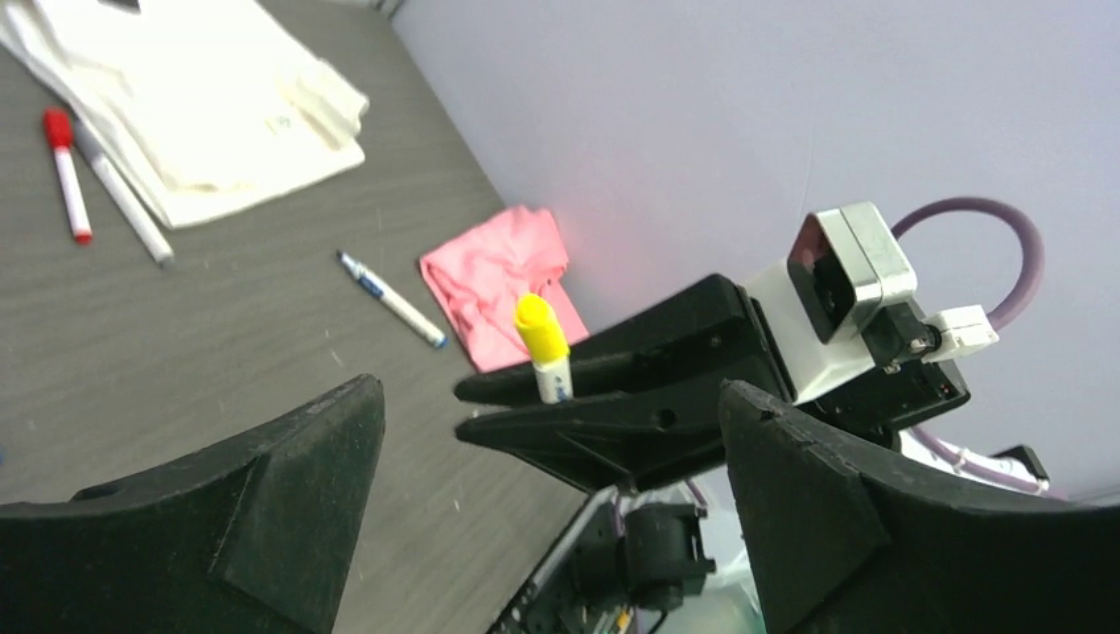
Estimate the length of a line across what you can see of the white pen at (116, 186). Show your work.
Physical size ≈ 12.4 cm
Edge pixels: (74, 125), (170, 264)
Size in pixels = √((170 - 74)² + (264 - 125)²) = 169 px
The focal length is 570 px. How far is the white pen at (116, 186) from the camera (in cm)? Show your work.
Distance from the camera = focal length · physical size / size in pixels = 570 · 12.4 / 169 = 41.8 cm
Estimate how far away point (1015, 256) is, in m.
0.598
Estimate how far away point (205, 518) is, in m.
0.073
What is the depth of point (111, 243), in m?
0.406
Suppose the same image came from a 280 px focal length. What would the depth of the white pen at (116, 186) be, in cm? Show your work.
Distance from the camera = focal length · physical size / size in pixels = 280 · 12.4 / 169 = 20.5 cm
